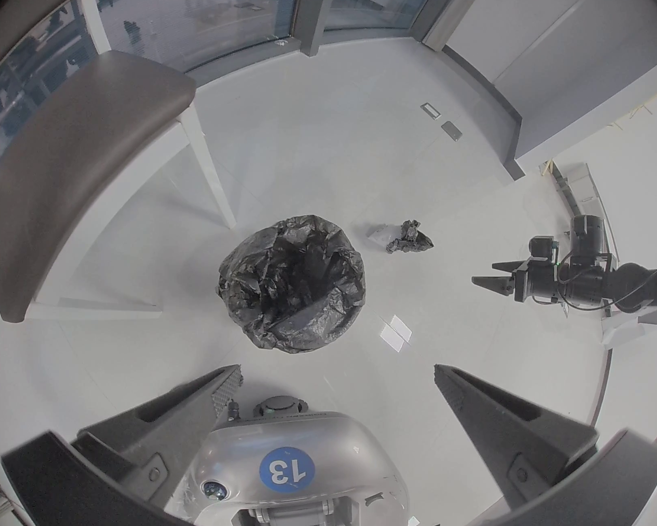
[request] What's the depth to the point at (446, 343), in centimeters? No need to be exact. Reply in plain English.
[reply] From where the picture was taken, the point at (446, 343) is about 68 centimeters away.
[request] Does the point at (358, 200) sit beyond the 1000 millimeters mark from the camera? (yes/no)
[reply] No
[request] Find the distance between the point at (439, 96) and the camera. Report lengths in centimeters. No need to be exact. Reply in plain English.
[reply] Looking through the camera, the point at (439, 96) is about 104 centimeters away.
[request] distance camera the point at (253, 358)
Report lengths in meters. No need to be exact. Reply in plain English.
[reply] Measured from the camera, the point at (253, 358) is 0.53 meters away.
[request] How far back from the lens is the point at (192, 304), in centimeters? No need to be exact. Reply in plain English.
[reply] Looking through the camera, the point at (192, 304) is about 52 centimeters away.
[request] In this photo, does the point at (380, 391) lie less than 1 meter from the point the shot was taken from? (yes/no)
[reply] Yes
